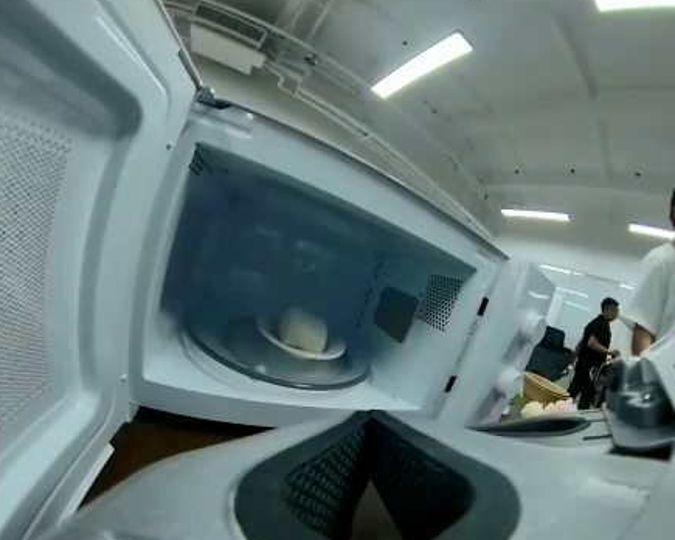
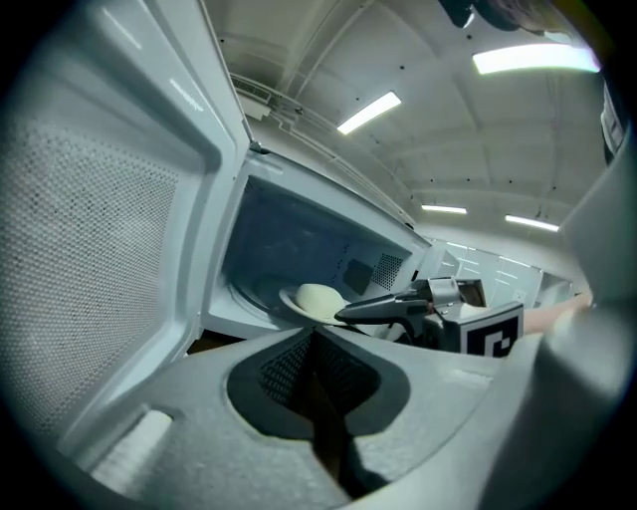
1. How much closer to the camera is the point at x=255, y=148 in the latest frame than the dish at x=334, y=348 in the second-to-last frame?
167 millimeters
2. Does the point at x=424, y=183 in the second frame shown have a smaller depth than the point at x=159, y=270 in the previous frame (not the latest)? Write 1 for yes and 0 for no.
0
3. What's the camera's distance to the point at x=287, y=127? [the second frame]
2612 millimeters
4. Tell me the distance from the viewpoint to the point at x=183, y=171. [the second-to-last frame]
146 millimeters
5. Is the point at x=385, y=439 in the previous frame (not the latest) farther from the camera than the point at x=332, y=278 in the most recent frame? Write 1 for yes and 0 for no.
0
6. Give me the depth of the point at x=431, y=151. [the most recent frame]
2528 millimeters
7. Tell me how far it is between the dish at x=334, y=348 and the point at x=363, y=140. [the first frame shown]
3783 millimeters
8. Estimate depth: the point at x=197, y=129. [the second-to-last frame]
142 millimeters
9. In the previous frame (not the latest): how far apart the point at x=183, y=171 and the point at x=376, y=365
333 millimeters
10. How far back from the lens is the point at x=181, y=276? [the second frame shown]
101 millimeters
